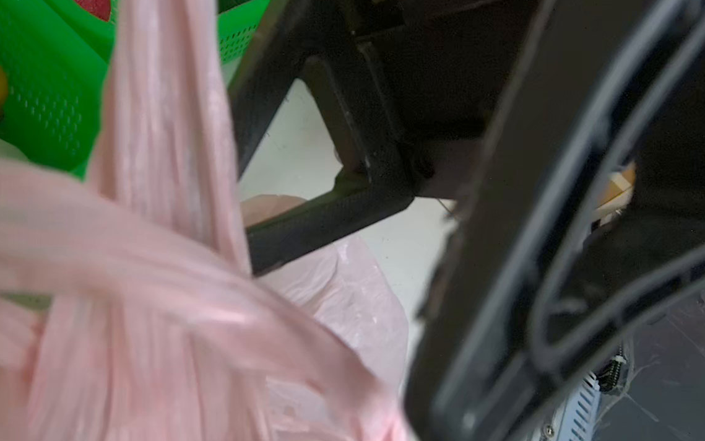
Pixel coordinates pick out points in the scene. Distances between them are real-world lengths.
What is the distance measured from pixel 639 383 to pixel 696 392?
0.106 m

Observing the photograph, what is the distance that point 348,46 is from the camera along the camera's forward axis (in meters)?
0.110

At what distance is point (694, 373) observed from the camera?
1.710 ft

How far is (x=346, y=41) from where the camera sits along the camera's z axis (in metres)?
0.109

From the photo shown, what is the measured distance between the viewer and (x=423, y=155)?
0.412ft

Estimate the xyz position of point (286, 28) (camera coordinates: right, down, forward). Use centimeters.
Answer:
(-1.5, -4.1, 10.0)

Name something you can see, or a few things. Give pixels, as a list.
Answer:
- pink bag (130,336)

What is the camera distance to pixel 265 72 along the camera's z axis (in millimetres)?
95

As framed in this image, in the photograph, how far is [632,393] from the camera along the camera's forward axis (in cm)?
46.3

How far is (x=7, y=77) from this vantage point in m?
0.324

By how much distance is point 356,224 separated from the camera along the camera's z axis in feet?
0.392

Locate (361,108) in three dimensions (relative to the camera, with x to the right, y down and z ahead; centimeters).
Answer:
(0.3, -2.9, 11.7)
